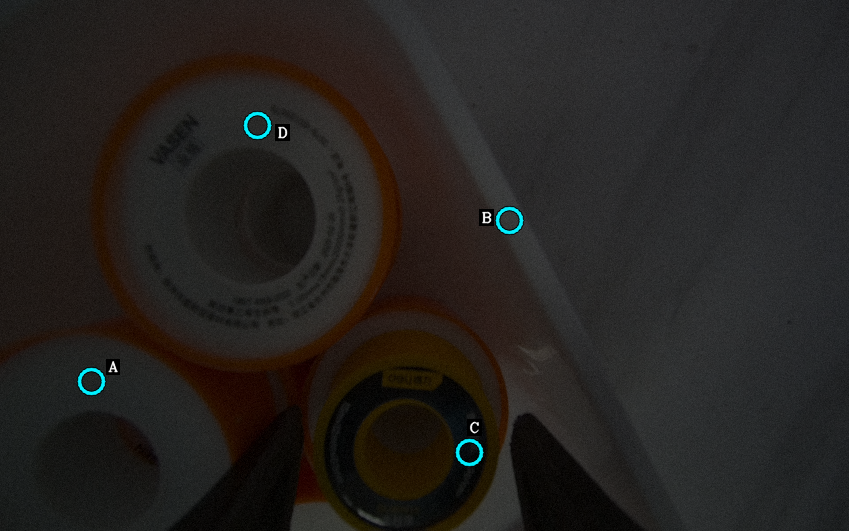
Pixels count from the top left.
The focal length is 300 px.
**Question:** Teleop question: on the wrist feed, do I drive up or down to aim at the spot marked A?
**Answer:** up

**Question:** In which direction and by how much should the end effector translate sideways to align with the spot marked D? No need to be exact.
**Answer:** left 38 millimetres

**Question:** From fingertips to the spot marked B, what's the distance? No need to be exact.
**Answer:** 70 millimetres

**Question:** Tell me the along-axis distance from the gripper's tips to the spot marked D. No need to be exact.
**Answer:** 15 millimetres

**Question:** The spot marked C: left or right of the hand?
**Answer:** right

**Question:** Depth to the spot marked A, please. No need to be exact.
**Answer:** 73 millimetres

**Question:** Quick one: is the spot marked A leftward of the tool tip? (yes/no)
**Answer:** yes

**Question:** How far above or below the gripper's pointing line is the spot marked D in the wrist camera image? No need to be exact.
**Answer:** up 83 millimetres

